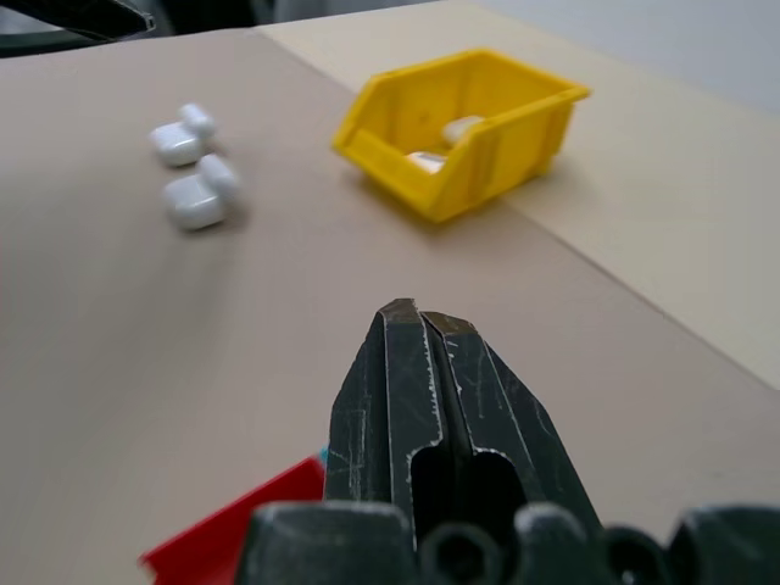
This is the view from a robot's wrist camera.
Operator: What does the yellow bin measure across?
A: 16.2 cm
B: 25.0 cm
Robot: A: 16.2 cm
Operator: What distance separates the yellow bin from the camera?
A: 20.4 cm
B: 10.5 cm
C: 39.7 cm
D: 77.3 cm
Robot: C: 39.7 cm
